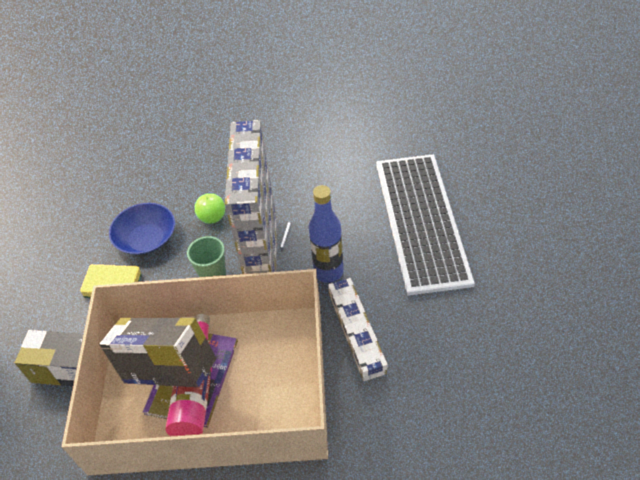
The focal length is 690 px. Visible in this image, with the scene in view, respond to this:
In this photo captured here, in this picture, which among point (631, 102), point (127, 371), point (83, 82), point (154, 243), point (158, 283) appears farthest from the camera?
point (83, 82)

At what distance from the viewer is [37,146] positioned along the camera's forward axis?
65.20 inches

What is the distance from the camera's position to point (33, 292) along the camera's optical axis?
138.1 cm

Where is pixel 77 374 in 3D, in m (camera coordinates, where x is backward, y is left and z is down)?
(-1.121, 0.396, 0.220)

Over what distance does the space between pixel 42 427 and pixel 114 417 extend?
126 millimetres

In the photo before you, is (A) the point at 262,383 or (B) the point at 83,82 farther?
(B) the point at 83,82

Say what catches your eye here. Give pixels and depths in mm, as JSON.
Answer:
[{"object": "bowl", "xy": [142, 228], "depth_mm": 1465}, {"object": "bottle", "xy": [325, 237], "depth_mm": 1243}]

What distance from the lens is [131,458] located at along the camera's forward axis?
1.09 metres

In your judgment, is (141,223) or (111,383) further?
(141,223)

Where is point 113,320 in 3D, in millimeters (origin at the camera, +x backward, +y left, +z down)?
(-1315, 395, 154)

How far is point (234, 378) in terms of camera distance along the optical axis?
4.033 ft

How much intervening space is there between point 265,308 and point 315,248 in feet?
0.50

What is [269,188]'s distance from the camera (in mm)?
1327

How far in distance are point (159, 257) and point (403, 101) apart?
2.306 ft

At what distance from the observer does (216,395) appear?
47.19 inches

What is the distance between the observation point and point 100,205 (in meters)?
1.52

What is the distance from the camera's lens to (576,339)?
124.0cm

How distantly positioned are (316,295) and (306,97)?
68.9 cm
